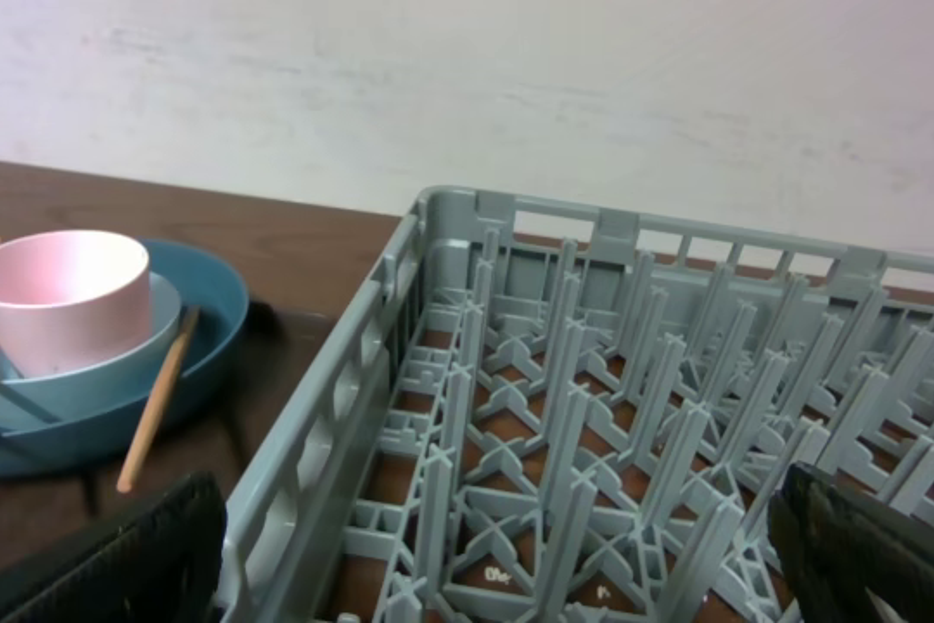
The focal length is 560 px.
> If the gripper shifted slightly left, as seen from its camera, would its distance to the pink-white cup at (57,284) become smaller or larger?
smaller
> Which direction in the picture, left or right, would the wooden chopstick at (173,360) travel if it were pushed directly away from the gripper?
left
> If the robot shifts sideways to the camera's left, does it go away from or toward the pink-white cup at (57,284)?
toward
